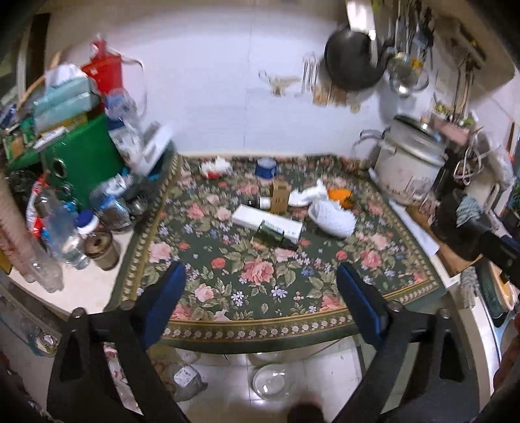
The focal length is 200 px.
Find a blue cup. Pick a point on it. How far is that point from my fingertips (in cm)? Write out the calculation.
Where the fingertips would meet: at (259, 261), depth: about 13.1 cm
Blue cup: at (266, 167), depth: about 60.6 cm
Ahead = object depth - fingertip depth = 60.6 - 13.1 = 47.5 cm
Right of the fingertips: about 1.8 cm
Down from the fingertips: about -16.4 cm
Total distance = sqrt(ahead^2 + right^2 + down^2) = sqrt(47.5^2 + 1.8^2 + (-16.4)^2) = 50.3 cm
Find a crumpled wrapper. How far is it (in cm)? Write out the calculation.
Position in the image: (215, 167)
Edges: (200, 172), (230, 163)
Size in pixels = sqrt((230 - 200)^2 + (172 - 163)^2) = 31 px
Actual size: about 9.3 cm
Distance = focal length * actual size / size in pixels = 200 * 9.3 / 31 = 60.0 cm
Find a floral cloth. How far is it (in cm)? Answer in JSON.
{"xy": [260, 273], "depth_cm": 36.5}
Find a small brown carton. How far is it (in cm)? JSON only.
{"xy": [280, 194], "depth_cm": 45.9}
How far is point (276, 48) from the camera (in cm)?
44.8
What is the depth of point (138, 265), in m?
0.342
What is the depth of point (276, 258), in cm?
39.4
